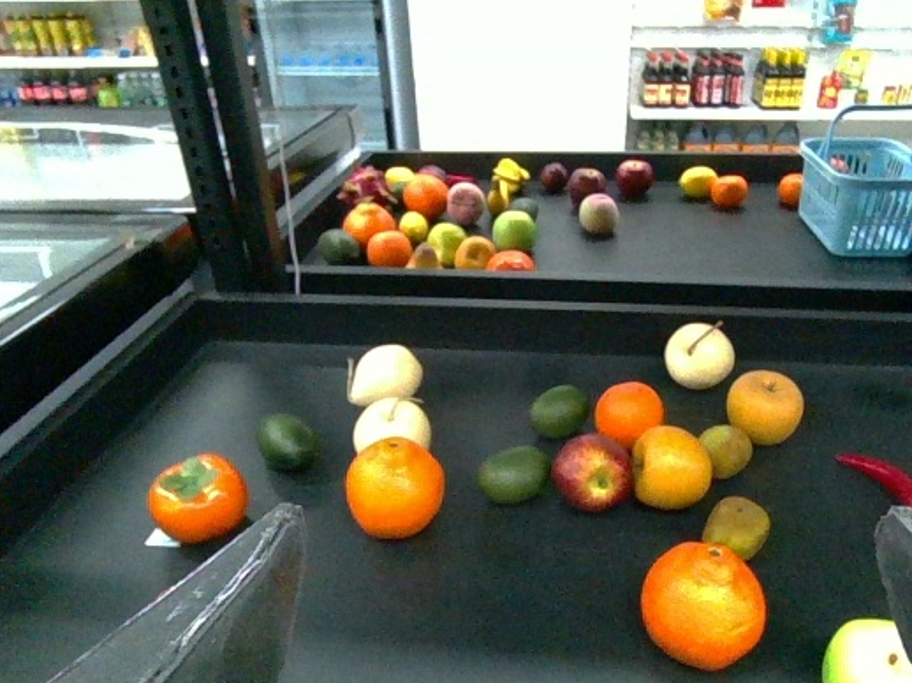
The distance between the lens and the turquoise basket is 1.282m.
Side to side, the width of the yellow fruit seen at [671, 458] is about 0.078m.
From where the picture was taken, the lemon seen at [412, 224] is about 1.364m away.
